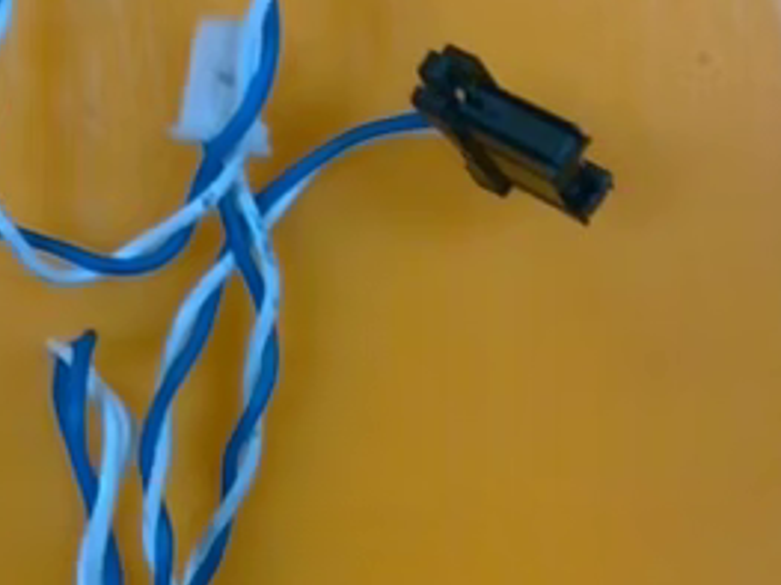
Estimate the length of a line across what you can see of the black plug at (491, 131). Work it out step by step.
True size ≈ 1.4 cm
Edge pixels: (416, 81), (599, 203)
Apparent size = √((599 − 416)² + (203 − 81)²) = 220 px
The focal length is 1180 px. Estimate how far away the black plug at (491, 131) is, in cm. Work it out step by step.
Distance = focal length × true size / apparent size = 1180 × 1.4 / 220 = 7.5 cm
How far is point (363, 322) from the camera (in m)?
0.086
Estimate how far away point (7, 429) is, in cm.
8.8
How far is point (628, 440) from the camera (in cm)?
8.8
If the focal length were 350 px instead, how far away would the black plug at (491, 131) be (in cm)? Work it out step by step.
Distance = focal length × true size / apparent size = 350 × 1.4 / 220 = 2.2 cm
